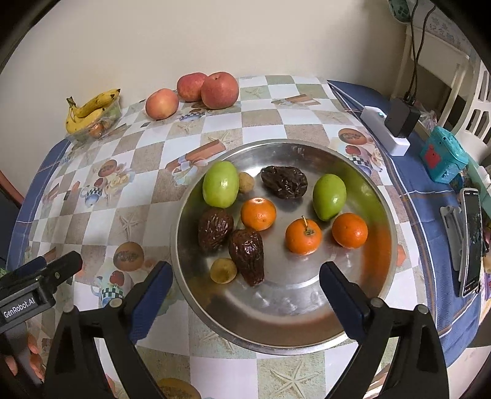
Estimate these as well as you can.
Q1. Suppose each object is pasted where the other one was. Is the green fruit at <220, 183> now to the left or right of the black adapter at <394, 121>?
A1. right

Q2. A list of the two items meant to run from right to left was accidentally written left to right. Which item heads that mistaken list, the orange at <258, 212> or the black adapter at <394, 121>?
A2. the orange

